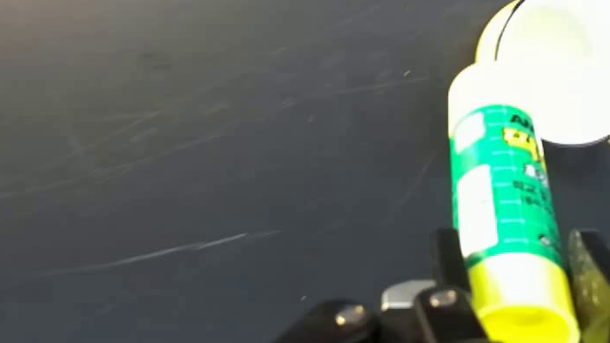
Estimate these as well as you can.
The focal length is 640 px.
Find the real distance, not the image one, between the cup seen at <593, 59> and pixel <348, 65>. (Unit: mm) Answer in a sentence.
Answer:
The vector from the cup seen at <593, 59> to pixel <348, 65> has a length of 161 millimetres.
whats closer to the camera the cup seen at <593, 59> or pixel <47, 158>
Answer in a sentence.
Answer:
Of the cup seen at <593, 59> and pixel <47, 158>, the one in front from the camera's view is the cup seen at <593, 59>.
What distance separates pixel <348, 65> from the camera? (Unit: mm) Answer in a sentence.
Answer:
The depth at pixel <348, 65> is 438 millimetres.
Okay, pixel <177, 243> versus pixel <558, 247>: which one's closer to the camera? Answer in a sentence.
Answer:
Checking pixel <177, 243> against pixel <558, 247>, the one with less depth is pixel <558, 247>.
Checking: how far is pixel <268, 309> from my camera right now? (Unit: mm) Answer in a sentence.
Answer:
The camera sees pixel <268, 309> at a depth of 477 millimetres.
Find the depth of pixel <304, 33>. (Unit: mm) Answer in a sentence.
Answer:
The distance between the camera and pixel <304, 33> comes out to 437 millimetres.
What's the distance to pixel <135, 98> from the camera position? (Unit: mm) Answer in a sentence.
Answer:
Pixel <135, 98> appears at a camera distance of 455 millimetres.
